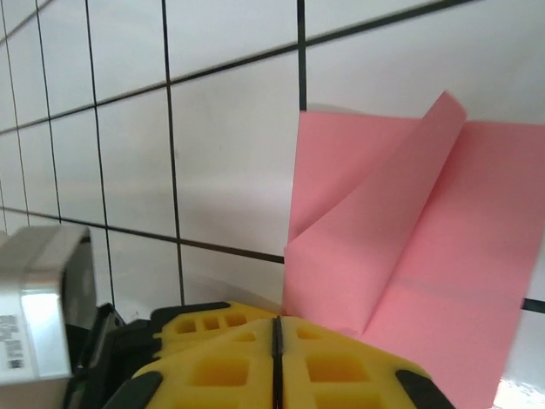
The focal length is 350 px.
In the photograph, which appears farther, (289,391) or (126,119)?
(126,119)

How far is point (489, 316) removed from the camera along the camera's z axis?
0.388 ft

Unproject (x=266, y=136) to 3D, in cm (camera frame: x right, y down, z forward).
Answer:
(-0.3, -3.4, 17.1)

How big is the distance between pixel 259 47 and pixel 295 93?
0.032 meters

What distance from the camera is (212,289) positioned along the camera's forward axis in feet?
0.687

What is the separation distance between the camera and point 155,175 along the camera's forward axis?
23.4 centimetres

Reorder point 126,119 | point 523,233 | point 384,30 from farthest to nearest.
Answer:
point 126,119, point 384,30, point 523,233

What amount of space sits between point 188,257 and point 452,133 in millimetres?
165

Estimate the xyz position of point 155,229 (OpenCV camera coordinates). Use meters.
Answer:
(-0.082, 0.017, 0.241)

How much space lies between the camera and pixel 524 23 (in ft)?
0.343

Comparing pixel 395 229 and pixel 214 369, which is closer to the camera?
pixel 214 369

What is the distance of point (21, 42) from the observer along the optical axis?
36.3cm

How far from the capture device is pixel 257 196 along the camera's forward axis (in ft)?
0.587

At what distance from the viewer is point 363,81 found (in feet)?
0.451

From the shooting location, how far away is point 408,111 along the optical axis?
12.8 cm

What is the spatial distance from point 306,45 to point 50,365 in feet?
0.521

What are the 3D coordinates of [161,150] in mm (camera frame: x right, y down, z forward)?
(-73, -35, 226)

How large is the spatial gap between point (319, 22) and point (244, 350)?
134 mm

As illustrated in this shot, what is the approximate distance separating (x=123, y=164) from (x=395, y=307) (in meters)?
0.215

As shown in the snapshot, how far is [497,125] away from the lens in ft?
0.365

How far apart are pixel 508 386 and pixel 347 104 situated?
0.118 metres

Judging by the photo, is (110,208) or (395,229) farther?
(110,208)

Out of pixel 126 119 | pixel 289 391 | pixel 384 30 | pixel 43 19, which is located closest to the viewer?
pixel 289 391
